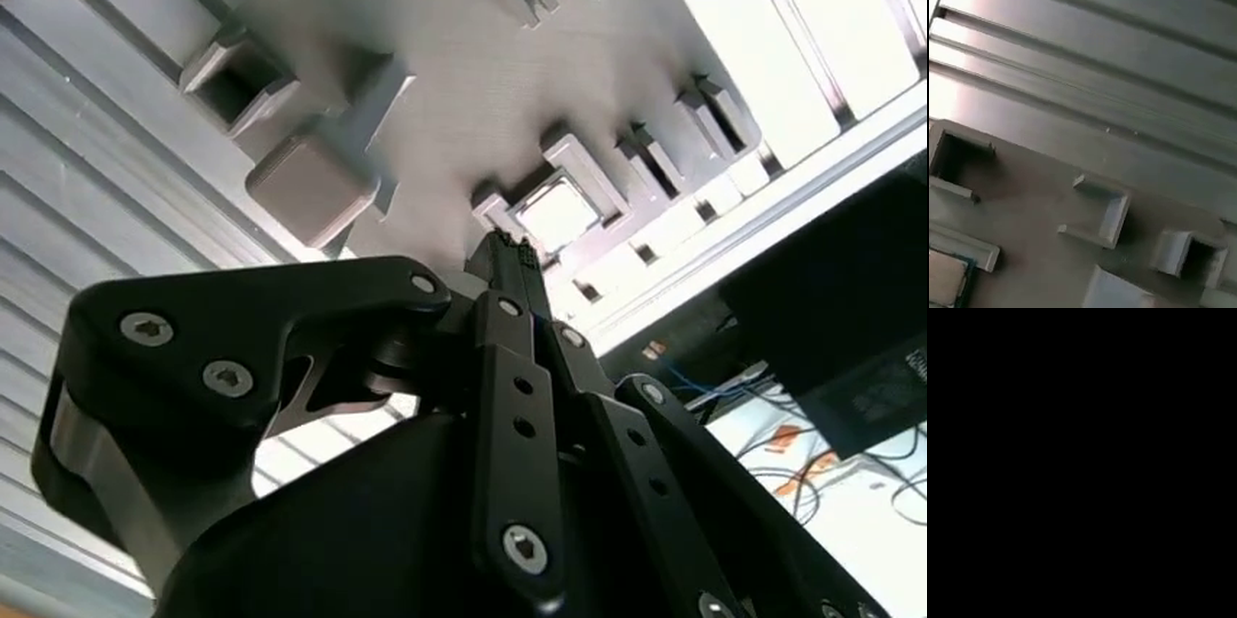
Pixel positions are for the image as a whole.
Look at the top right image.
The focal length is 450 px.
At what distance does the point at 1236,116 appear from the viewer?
13.84 inches

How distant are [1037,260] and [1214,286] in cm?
11.4

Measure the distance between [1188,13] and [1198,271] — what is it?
0.609 ft

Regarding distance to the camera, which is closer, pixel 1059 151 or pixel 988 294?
pixel 988 294

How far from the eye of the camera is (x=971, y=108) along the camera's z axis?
12.63 inches

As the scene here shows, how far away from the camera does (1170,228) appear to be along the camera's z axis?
0.325 metres

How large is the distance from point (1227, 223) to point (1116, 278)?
11.6 cm

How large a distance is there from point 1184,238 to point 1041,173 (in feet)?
0.338

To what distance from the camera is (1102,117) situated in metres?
0.335

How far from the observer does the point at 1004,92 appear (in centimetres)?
32.7

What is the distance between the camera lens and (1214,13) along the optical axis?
35.8 cm

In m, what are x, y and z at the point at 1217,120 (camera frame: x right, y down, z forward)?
(0.094, -0.023, 0.347)

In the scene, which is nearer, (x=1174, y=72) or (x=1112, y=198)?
(x=1112, y=198)

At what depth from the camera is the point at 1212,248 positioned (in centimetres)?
29.1

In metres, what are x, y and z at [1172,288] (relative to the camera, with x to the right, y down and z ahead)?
(0.062, 0.093, 0.319)

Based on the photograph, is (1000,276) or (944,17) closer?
(1000,276)

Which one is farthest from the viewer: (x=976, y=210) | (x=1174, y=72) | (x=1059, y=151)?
(x=1174, y=72)

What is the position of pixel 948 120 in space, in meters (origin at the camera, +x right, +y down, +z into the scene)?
(-0.094, -0.024, 0.311)

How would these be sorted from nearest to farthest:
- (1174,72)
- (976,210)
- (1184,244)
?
(1184,244), (976,210), (1174,72)

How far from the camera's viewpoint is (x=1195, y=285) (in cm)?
32.1

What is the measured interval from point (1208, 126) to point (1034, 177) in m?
0.131

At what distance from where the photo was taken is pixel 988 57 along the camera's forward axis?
1.081 feet

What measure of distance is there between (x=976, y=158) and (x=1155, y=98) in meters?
0.135
